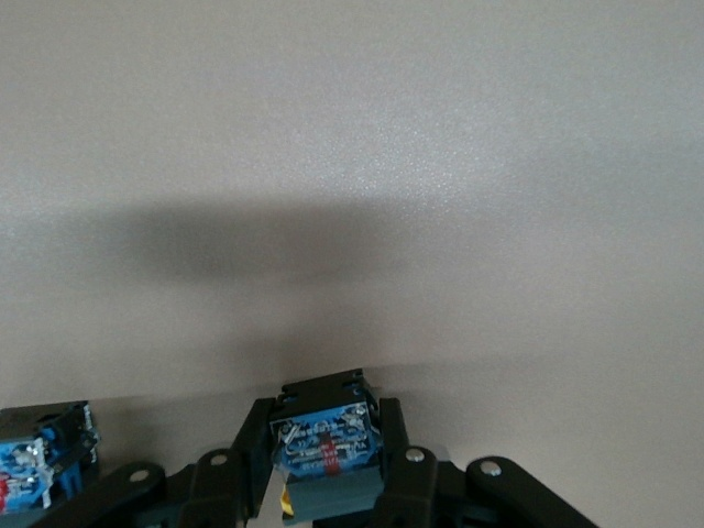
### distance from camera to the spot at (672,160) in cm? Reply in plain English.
15.7 cm or so.

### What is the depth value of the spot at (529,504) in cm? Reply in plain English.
Maybe 9.4 cm.

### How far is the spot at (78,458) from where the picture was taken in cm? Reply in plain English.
The spot at (78,458) sits about 15.3 cm away.

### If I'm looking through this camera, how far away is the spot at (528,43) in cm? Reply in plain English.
It's 14.8 cm away.

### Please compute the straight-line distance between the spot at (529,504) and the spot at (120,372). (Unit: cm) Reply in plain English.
That's roughly 14.4 cm.

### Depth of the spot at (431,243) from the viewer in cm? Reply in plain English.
Around 15.7 cm.

